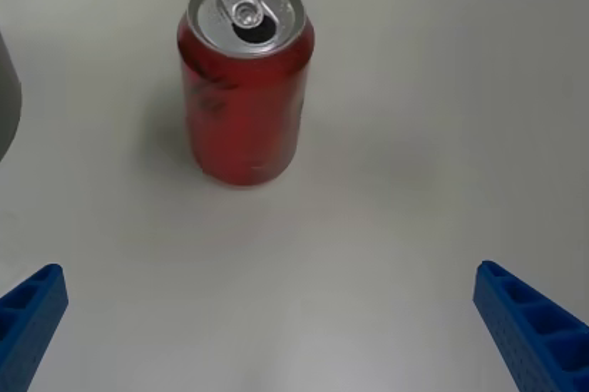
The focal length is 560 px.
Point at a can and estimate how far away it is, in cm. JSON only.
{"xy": [247, 54], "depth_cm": 24.8}
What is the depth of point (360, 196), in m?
0.350
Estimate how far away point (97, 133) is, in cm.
36.4
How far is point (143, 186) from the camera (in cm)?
34.6
